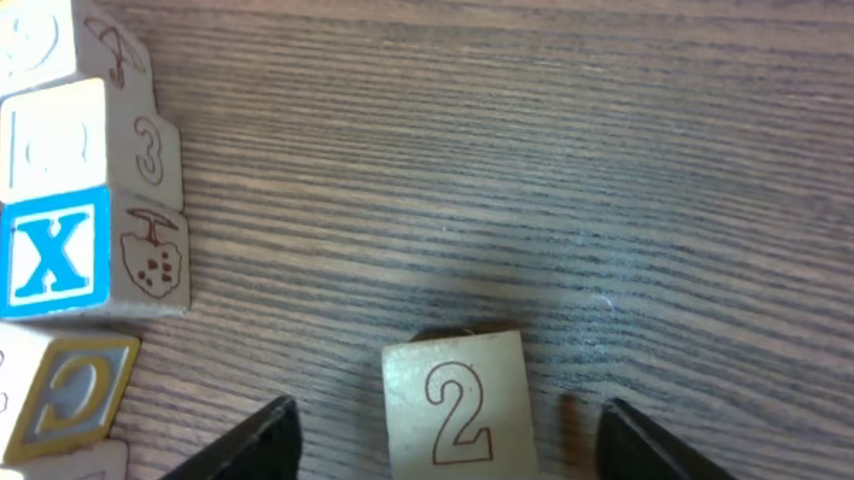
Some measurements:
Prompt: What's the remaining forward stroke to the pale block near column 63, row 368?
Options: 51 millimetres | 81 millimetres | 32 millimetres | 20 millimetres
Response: 20 millimetres

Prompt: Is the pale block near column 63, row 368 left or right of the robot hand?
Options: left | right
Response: left

